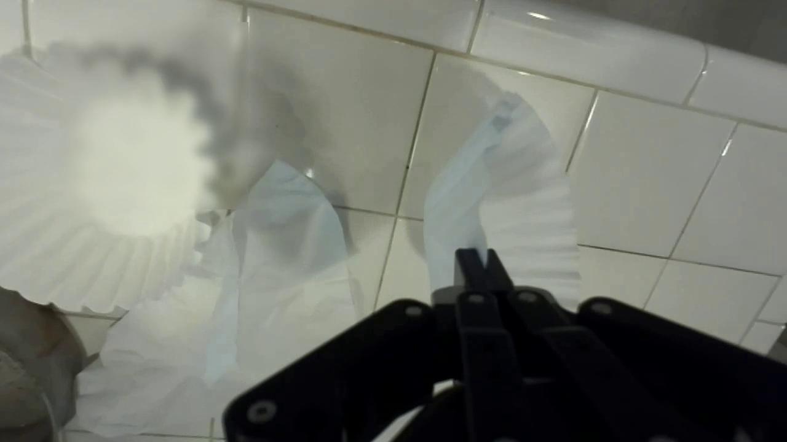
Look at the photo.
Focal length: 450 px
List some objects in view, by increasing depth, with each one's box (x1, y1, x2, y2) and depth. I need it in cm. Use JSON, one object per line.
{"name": "white paper coffee filter", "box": [0, 45, 215, 312], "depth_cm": 28.7}
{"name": "light blue paper", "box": [77, 161, 358, 437], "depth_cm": 33.3}

